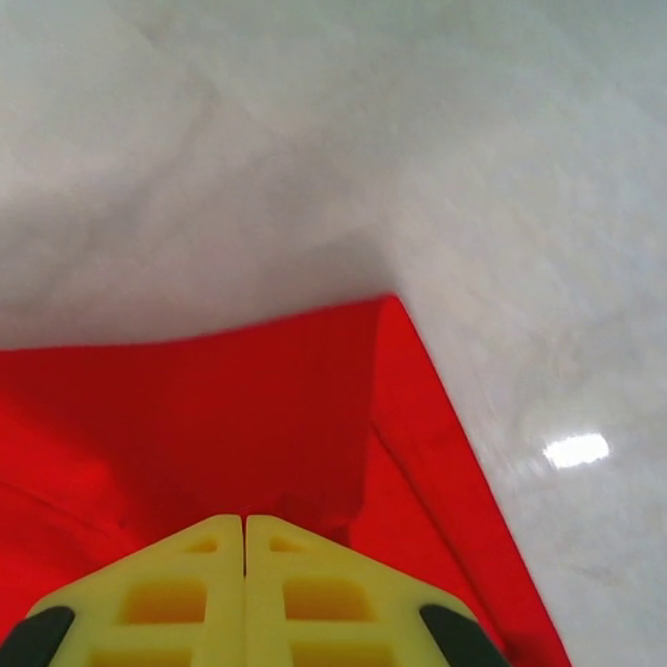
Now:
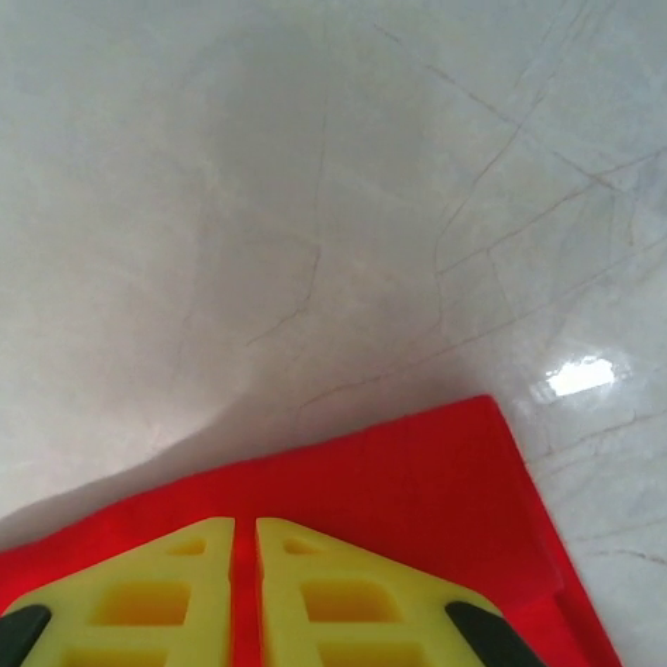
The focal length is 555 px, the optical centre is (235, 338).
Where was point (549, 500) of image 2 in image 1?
[515, 527]
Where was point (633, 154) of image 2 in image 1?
[556, 326]
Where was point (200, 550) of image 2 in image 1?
on the gripper
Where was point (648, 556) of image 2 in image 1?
[578, 568]
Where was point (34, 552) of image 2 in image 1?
hidden
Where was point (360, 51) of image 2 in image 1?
[408, 262]
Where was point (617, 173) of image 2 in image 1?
[548, 336]
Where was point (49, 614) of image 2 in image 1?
on the gripper
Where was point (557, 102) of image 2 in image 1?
[515, 297]
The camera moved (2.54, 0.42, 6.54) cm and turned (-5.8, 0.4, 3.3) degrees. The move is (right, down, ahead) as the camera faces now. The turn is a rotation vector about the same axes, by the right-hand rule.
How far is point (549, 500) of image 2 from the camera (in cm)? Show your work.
In image 1: (515, 527)
Lens distortion: small
With the camera's turn undone = (515, 527) rotated by (5.8, -0.4, -3.3) degrees = (511, 450)
Shift in y = 450 - 500 = -50 px
Pixels from centre = 450 - 338 = 112 px
Depth = (focal length * move down - pixels from centre * move ahead) / shift = (555 * 0.42 - 112 * 6.54) / (-50) = (233.1 - 732.48) / (-50) = -499.38 / (-50) = 10.0 cm
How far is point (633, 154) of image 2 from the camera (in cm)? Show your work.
In image 1: (556, 326)
Lens distortion: small
With the camera's turn undone = (556, 326) rotated by (5.8, -0.4, -3.3) degrees = (551, 251)
Shift in y = 251 - 154 = 97 px
Pixels from centre = 251 - 338 = -87 px
Depth = (focal length * move down - pixels from centre * move ahead) / shift = (555 * 0.42 - (-87) * 6.54) / 97 = (233.1 - (-568.98)) / 97 = 802.08 / 97 = 8.3 cm
